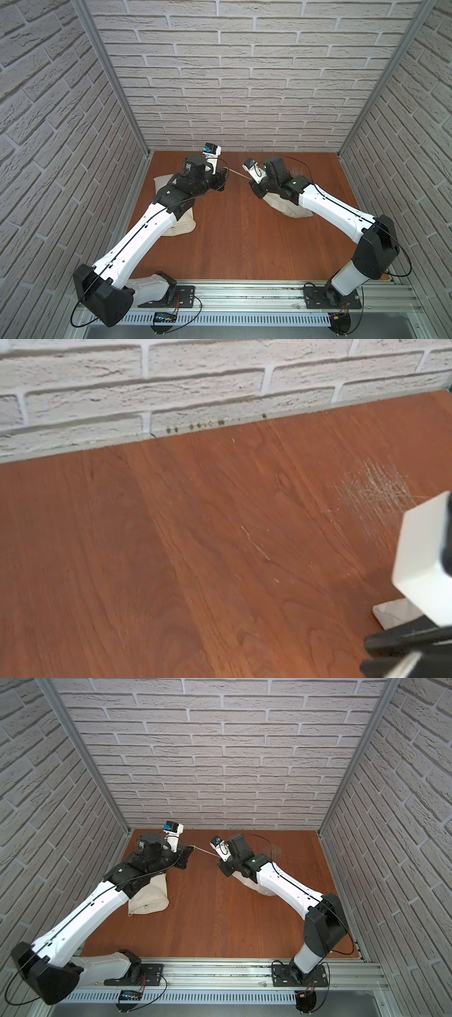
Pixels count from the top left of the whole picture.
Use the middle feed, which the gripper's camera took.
1. Give me the depth of pixel <397, 415>.
~68.7 centimetres
2. Pixel <76, 421> or pixel <281, 672>: which one is nearer the camera?
pixel <281, 672>
3. What's the range from the camera to pixel <201, 439>?
~59.6 centimetres
4. Tell me how far it is between pixel <397, 415> and pixel <234, 675>.
~48.1 centimetres
5. Find the distance between pixel <329, 559> and the camera.
~50.6 centimetres
6. which one is more distant pixel <234, 675> or pixel <197, 566>
pixel <197, 566>
7. Quick check: how far is pixel <201, 439> from pixel <76, 421>?
~14.9 centimetres
